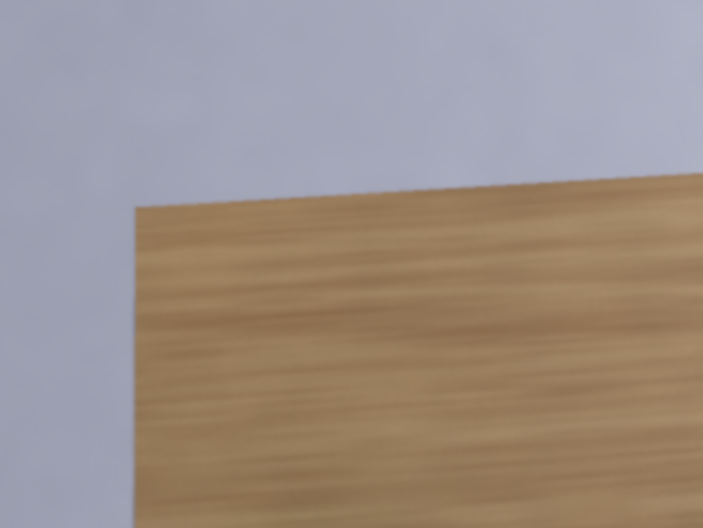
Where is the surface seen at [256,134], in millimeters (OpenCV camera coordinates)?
(-22, -29, 190)

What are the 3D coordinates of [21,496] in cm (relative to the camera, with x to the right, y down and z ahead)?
(-6.2, 4.3, 14.9)

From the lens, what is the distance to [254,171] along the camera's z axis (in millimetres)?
186

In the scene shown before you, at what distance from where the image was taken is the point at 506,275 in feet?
0.579

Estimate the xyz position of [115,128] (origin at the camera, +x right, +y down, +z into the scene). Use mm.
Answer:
(-54, -31, 189)

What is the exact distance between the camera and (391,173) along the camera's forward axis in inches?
7.37

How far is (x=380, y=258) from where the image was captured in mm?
177

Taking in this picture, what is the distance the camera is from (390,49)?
204 mm

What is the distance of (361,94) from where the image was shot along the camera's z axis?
19.7 centimetres

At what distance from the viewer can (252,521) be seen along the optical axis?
14.9cm

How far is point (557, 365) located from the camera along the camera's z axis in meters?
0.167

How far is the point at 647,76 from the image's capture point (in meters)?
0.204
